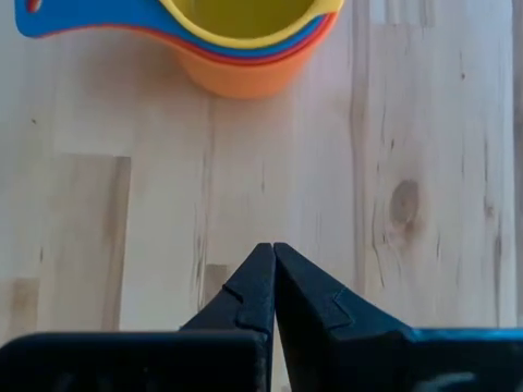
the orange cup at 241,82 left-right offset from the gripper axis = left by 12 mm
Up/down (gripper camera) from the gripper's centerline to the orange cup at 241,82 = up
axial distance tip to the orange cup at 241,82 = 81 mm
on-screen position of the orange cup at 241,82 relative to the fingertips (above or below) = above
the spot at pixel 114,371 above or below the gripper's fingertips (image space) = below
